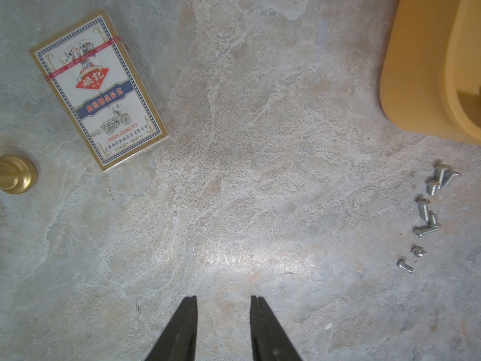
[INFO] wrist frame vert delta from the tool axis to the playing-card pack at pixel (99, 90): 80 mm up.
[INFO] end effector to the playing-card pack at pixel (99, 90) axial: 94 mm.
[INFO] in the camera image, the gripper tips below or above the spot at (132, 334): Above.
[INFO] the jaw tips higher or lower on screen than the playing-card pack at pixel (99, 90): Lower.
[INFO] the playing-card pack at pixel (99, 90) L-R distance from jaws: 91 mm to the left.
